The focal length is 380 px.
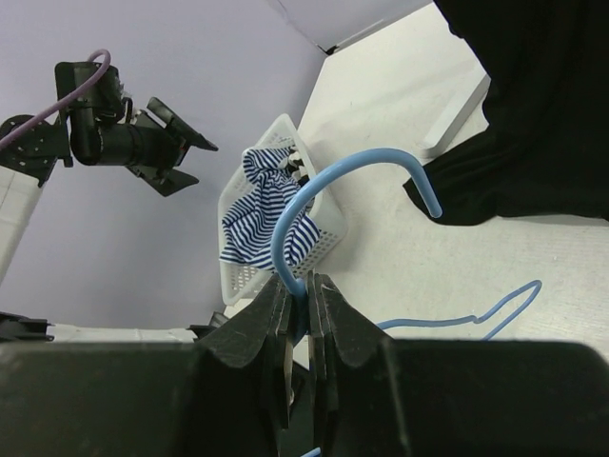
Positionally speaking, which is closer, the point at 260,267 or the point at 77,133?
the point at 77,133

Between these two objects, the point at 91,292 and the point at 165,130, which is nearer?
the point at 165,130

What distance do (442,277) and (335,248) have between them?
0.22 meters

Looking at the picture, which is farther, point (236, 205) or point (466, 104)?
point (236, 205)

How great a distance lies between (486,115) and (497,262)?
16.3 cm

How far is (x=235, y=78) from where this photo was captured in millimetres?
883

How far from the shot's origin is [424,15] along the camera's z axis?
704mm

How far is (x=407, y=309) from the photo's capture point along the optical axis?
0.47 meters

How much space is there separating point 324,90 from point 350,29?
0.540 ft

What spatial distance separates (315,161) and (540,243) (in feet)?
1.66

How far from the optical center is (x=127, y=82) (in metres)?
0.76

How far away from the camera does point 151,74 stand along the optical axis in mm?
780

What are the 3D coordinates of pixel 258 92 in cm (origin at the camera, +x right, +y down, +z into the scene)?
(-10.8, -32.9, 91.6)

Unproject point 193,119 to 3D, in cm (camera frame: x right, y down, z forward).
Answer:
(-24.3, -24.1, 83.5)

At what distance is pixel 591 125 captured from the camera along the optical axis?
1.117 ft

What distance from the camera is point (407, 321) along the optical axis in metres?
0.46

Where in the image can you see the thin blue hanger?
[324, 186]

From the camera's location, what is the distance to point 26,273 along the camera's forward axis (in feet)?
2.23
